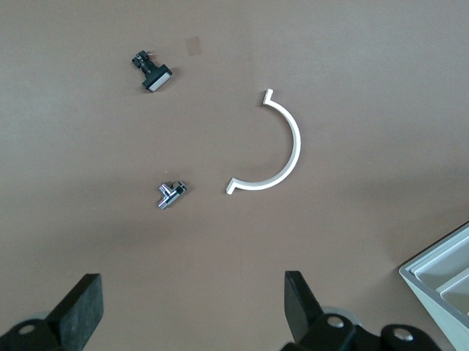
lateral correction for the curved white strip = right 1.9 inches
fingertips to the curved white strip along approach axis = 15.1 inches
